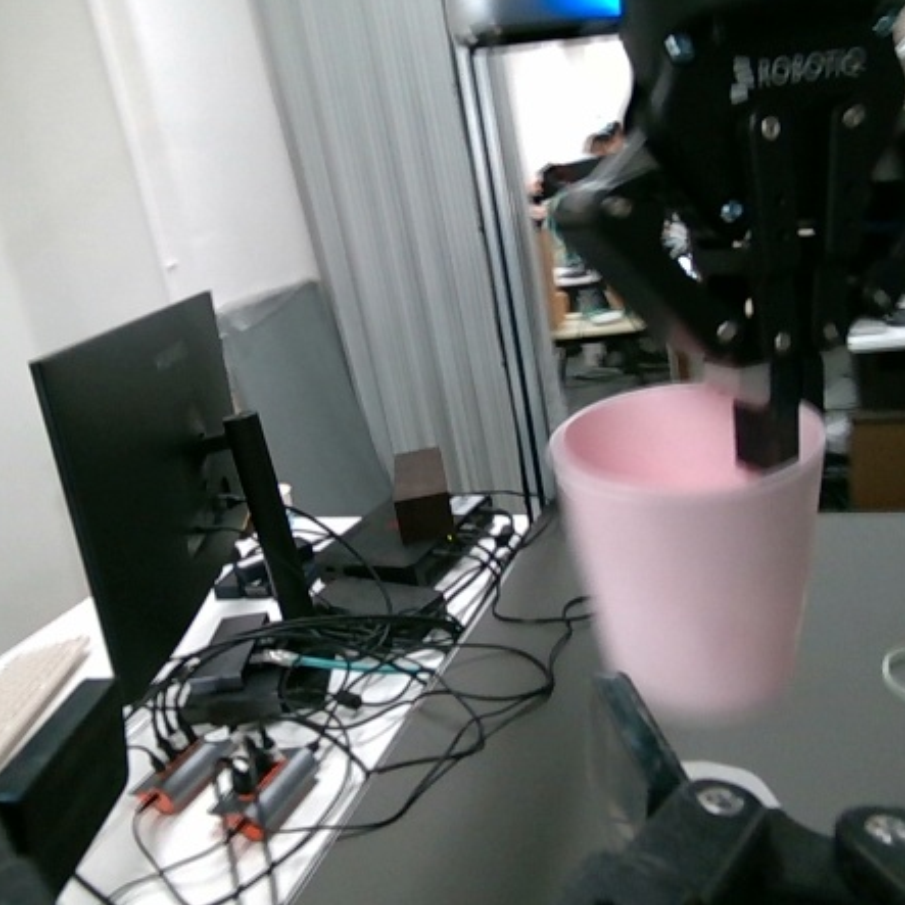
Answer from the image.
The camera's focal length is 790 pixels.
pointing line of jaws within 5 cm of the cup at column 689, row 552
Return a boolean. False
What is the depth gap between the gripper fingertips and the cup at column 689, row 552, along the approach direction only? No need to be exact. ~8 cm
